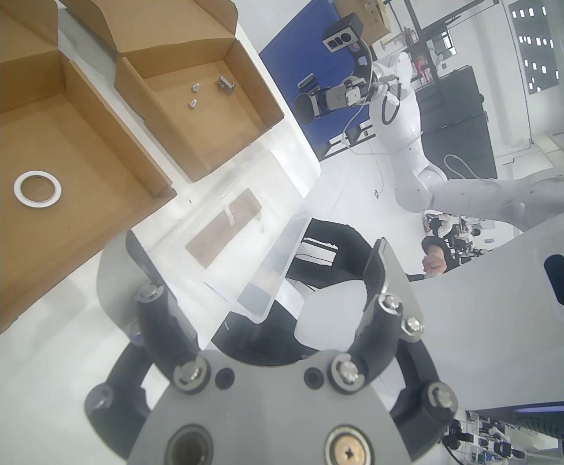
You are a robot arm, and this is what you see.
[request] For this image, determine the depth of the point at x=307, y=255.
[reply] Close to 172.8 cm.
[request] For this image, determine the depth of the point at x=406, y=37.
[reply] Close to 305.2 cm.
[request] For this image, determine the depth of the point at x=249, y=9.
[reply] Close to 177.0 cm.
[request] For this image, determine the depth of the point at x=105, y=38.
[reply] Close to 29.1 cm.
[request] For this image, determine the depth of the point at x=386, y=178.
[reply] Close to 371.9 cm.
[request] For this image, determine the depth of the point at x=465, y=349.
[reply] Close to 26.4 cm.
